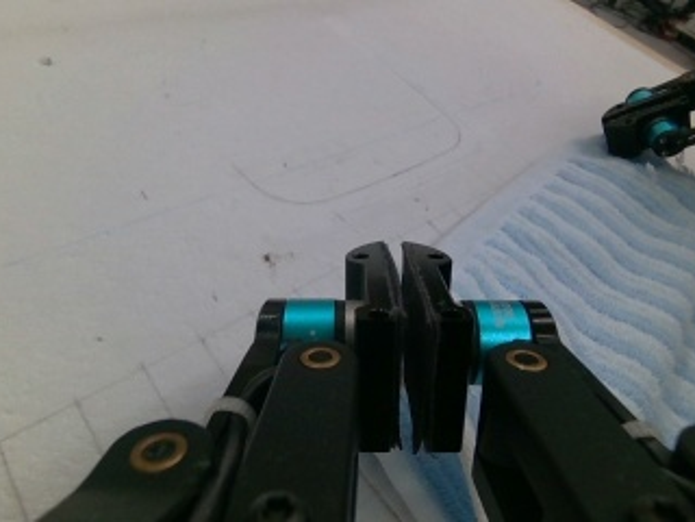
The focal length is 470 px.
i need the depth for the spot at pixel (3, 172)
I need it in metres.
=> 0.180 m
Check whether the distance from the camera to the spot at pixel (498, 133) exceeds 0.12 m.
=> yes
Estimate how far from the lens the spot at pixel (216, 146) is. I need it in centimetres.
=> 22.1 cm
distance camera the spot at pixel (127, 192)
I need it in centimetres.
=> 18.9 cm
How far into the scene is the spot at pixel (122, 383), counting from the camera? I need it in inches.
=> 5.6 in
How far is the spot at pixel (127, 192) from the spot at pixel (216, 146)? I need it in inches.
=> 1.9 in
